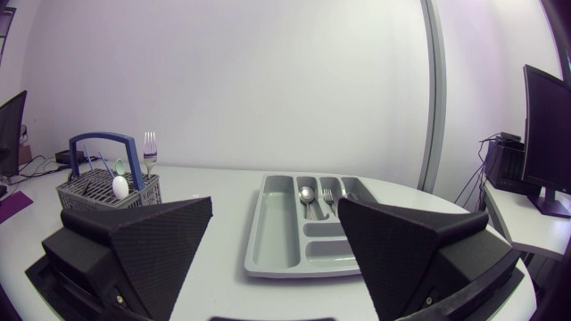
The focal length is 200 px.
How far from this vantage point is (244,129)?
788 millimetres

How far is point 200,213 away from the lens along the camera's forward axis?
0.281ft

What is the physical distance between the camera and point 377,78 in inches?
28.95

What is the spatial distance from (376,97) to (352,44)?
0.242 meters

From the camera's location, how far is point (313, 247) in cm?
30.8

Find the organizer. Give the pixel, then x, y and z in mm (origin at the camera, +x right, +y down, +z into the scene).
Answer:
[278, 234], at (3, 170, 388)

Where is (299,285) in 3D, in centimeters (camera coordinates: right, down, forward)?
(3.3, 20.2, 25.3)

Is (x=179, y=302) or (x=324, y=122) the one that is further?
(x=324, y=122)

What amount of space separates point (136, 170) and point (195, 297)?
0.221 meters

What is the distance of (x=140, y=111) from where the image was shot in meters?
0.766

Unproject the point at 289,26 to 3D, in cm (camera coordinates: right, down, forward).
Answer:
(4.8, -48.4, 68.5)

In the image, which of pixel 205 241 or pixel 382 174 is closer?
pixel 205 241

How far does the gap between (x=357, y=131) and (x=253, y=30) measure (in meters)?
0.581

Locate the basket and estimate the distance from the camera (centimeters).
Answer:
[110, 186], 27.0 centimeters

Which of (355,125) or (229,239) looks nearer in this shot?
(229,239)

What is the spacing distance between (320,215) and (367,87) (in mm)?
572

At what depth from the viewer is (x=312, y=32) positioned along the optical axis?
692mm

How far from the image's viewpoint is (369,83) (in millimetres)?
741

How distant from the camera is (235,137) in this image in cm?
79.6
